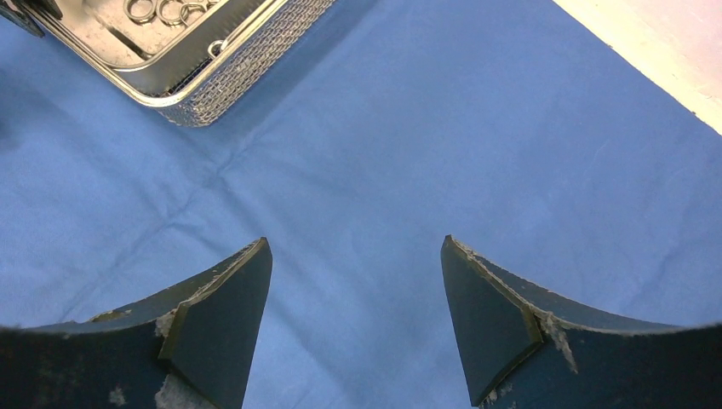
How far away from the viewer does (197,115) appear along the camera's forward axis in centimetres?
28.1

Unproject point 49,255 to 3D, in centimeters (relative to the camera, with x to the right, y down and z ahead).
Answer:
(-23.7, 3.8, 28.0)

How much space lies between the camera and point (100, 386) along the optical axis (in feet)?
0.18

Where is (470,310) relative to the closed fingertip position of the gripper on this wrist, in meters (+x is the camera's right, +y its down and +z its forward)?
(0.035, 0.015, -0.038)

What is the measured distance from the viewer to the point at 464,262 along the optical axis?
0.12 m

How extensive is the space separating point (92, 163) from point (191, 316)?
290mm

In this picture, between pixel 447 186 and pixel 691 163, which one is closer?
pixel 447 186

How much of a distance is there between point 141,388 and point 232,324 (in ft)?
0.14

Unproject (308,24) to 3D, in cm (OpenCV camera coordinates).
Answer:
(-4.5, -16.2, 32.7)

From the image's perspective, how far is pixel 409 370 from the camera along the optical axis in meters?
0.28

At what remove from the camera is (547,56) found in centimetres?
35.6

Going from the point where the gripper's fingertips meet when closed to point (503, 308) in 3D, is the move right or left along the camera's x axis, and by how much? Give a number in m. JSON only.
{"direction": "right", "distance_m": 0.035}

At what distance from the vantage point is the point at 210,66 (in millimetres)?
254

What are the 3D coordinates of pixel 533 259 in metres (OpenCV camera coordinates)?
(0.147, 0.045, 0.310)

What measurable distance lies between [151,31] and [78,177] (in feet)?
0.46

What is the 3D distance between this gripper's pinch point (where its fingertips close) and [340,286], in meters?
0.15

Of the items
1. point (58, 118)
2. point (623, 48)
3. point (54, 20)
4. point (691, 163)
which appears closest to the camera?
point (54, 20)

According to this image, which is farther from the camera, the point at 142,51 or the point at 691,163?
the point at 691,163

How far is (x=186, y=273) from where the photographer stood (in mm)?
285

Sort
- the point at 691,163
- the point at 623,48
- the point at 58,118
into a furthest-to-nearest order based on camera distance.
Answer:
the point at 623,48 > the point at 691,163 > the point at 58,118

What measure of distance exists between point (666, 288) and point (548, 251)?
0.349 feet

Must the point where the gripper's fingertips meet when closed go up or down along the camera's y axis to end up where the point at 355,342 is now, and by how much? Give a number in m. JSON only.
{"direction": "down", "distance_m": 0.089}

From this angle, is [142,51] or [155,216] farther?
[142,51]

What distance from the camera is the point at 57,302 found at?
10.74 inches

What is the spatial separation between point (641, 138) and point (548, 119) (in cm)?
9.1

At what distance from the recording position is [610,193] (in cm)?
32.8

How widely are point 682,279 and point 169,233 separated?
1.420 feet
